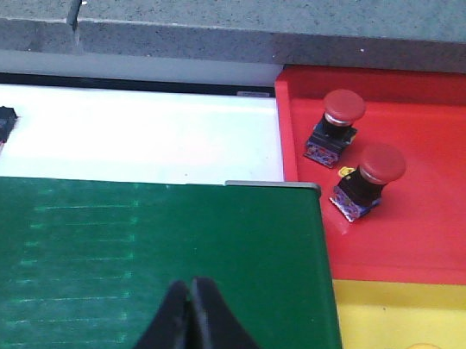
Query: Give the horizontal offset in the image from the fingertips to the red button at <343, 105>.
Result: 13.6 cm to the right
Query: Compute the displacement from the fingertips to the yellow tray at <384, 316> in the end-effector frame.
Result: 16.2 cm to the right, 15.1 cm down, 20.6 cm forward
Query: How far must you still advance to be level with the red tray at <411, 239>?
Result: 26.3 cm
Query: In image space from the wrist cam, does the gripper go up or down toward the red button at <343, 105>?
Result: up
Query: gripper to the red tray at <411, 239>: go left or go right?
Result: right
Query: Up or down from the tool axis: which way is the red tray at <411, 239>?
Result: down
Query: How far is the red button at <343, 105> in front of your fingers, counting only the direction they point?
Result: 29.3 cm
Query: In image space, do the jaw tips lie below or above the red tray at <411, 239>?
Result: below
